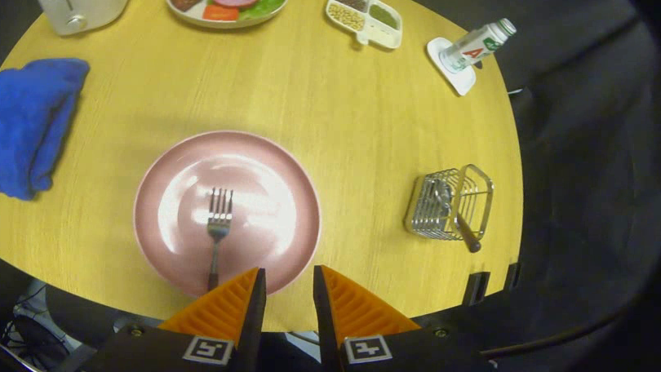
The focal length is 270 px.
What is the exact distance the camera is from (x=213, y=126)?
0.277 metres

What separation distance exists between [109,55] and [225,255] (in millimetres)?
336

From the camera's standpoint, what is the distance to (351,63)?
382 millimetres

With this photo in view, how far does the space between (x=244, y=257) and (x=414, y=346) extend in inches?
9.05

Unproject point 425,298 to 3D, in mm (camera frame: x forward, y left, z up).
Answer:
(377, -157, -206)

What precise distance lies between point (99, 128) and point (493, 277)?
0.737 m

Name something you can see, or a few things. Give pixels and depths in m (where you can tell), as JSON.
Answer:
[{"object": "wire cutlery holder", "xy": [450, 204]}, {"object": "bottle", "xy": [476, 46], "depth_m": 0.409}, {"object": "blue cloth", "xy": [24, 124]}, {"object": "metal fork", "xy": [218, 226], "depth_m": 0.259}, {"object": "small divided tray", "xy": [364, 15], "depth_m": 0.409}, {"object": "pink plate", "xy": [174, 189], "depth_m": 0.241}]

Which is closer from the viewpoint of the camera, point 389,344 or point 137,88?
point 389,344

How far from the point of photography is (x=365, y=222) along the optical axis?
346 millimetres

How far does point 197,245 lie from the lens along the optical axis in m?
0.246

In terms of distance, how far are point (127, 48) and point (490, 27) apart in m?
0.618

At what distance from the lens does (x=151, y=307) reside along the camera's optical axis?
213mm

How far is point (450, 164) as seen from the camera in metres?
0.439

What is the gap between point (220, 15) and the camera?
28.2 centimetres

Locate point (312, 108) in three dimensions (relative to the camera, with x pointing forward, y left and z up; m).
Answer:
(0.338, 0.021, 0.117)

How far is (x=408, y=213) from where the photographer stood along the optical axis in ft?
1.201

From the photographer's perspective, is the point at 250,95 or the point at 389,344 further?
the point at 250,95

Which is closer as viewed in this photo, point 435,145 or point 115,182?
point 115,182
